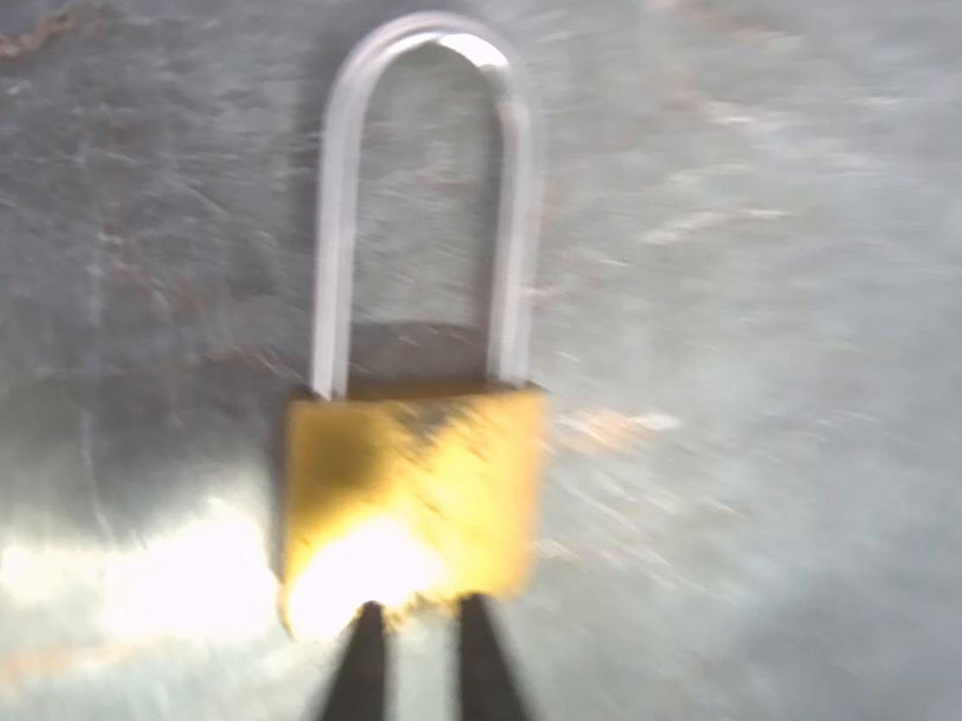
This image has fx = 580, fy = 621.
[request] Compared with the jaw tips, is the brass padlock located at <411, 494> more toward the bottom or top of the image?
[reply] Top.
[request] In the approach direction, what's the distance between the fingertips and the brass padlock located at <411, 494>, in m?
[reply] About 0.030 m.
